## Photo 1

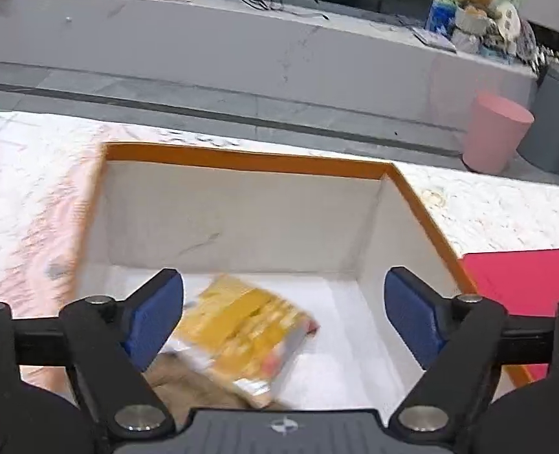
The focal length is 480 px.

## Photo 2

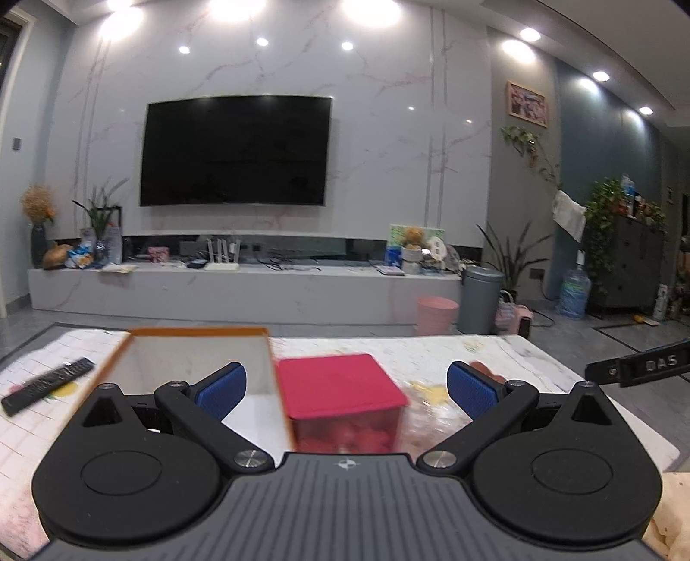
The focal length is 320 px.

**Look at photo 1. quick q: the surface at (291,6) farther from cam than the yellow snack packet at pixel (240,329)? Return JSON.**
{"answer": true}

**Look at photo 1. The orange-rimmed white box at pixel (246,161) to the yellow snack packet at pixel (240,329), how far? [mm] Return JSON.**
{"answer_mm": 119}

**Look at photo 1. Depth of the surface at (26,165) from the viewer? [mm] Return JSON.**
{"answer_mm": 451}

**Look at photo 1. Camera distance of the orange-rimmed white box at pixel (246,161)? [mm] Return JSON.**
{"answer_mm": 338}

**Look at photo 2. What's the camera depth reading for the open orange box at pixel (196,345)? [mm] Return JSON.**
{"answer_mm": 443}

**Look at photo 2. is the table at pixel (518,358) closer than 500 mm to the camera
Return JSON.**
{"answer": false}

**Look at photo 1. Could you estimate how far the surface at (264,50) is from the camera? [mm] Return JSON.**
{"answer_mm": 1620}

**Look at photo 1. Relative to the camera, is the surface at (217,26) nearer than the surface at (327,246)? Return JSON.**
{"answer": false}

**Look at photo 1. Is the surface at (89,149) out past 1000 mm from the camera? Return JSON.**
{"answer": false}

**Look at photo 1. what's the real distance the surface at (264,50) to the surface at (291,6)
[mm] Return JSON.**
{"answer_mm": 242}

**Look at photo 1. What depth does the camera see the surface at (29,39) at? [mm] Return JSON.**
{"answer_mm": 1539}

